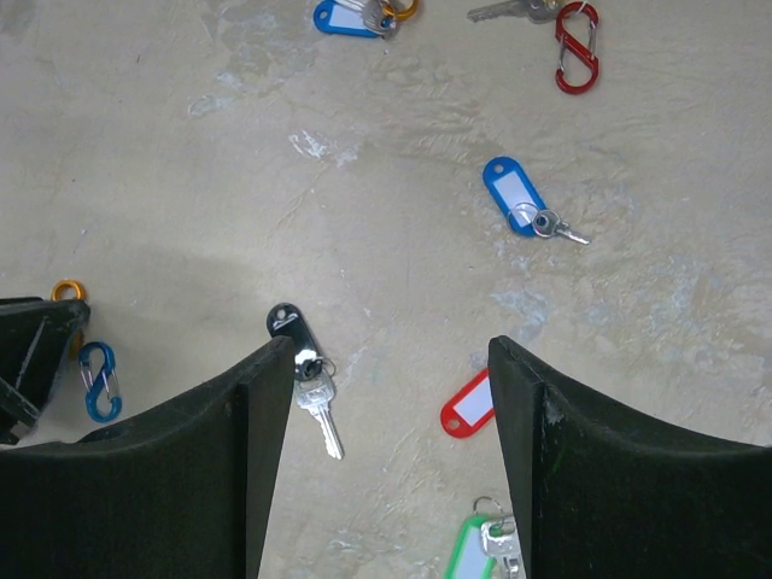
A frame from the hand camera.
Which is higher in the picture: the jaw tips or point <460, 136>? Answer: Point <460, 136>
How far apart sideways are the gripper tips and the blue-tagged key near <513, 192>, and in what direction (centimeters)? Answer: Right 6.7 cm
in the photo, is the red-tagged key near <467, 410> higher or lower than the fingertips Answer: Lower
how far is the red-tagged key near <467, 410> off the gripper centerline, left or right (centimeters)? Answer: Right 4.1 cm
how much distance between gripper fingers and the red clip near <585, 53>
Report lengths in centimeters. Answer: Approximately 21.3 cm
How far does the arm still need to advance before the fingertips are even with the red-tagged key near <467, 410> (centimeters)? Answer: Approximately 3.1 cm
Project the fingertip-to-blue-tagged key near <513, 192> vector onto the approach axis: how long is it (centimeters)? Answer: Approximately 12.7 cm
